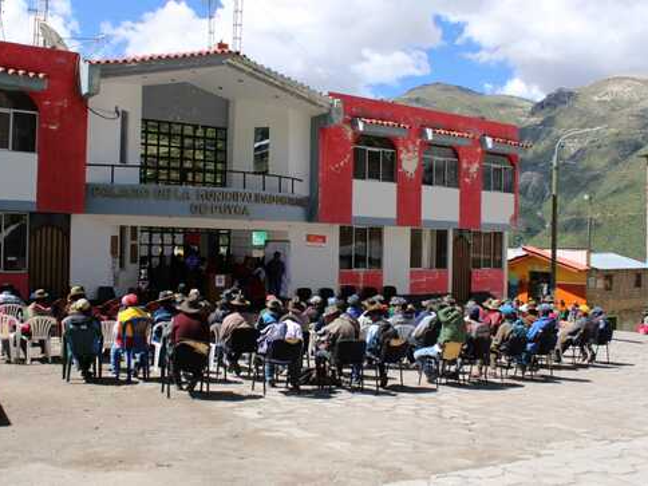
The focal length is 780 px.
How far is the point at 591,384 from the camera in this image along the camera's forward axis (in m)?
15.6

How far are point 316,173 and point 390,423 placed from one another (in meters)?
17.0

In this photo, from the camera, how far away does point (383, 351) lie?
45.0 ft

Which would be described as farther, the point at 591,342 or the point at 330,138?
the point at 330,138

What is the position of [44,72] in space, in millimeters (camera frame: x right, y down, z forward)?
(-7652, -4661, 21268)

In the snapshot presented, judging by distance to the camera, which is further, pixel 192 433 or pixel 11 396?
pixel 11 396

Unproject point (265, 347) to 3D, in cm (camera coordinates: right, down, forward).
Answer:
(-98, 176, 1313)

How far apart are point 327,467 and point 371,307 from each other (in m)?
6.45

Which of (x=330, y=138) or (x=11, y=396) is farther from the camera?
(x=330, y=138)

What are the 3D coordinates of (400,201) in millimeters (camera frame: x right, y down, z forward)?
(2915, -1573, 29614)

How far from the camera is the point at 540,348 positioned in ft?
52.9

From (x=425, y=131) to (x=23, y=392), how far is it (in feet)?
69.5

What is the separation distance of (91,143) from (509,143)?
18.2 m

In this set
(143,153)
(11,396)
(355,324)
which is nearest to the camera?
(11,396)

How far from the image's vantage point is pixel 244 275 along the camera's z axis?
25.0m

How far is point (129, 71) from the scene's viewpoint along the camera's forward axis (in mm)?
22396

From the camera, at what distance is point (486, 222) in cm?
3299

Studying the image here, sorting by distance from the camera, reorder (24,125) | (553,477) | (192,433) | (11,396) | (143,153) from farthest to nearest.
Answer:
(143,153) > (24,125) > (11,396) > (192,433) > (553,477)

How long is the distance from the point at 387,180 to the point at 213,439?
2072cm

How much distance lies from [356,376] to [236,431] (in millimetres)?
4298

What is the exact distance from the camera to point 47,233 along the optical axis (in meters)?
21.6

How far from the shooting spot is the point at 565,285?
44.9 meters

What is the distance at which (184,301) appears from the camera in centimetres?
1328
